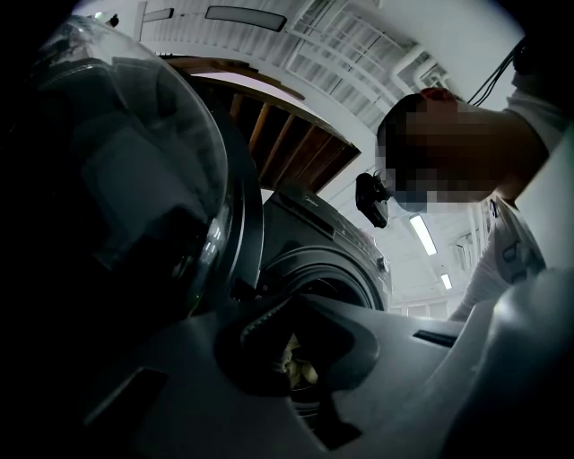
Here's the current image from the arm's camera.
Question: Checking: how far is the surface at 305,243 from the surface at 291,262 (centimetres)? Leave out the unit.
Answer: 6.4

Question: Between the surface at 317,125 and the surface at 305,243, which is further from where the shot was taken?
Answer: surface at 317,125

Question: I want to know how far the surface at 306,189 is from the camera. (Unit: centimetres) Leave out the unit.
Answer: 41.6

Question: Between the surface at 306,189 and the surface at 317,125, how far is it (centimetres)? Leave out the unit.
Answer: 128.4

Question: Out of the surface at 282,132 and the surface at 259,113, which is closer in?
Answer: surface at 259,113

